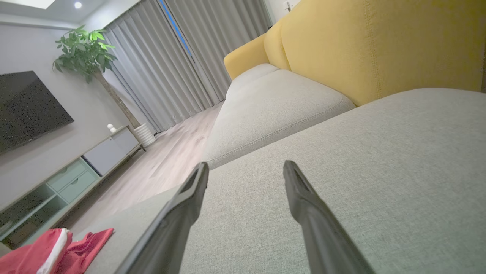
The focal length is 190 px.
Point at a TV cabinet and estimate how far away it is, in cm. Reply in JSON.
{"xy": [76, 168], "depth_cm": 192.5}
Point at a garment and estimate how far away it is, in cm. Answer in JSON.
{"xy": [52, 255], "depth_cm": 32.9}
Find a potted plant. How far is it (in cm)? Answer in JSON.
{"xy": [85, 49], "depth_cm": 251.2}
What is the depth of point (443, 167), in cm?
20.5
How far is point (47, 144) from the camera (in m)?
2.020
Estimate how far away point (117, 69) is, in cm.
343.9
